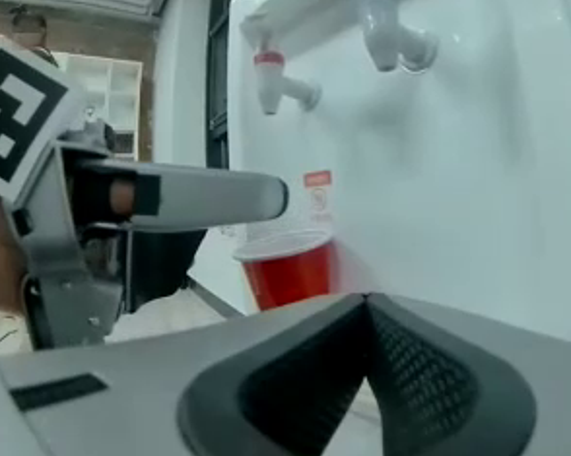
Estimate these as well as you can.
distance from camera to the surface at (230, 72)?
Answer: 0.29 metres
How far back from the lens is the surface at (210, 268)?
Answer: 1.54 metres
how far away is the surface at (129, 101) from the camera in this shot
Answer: 2.71 metres
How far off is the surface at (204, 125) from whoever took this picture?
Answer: 2.22 metres
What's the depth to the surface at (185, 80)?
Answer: 2.11 metres
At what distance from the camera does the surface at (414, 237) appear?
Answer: 0.18 metres
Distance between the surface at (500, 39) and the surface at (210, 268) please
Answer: 1.55 metres
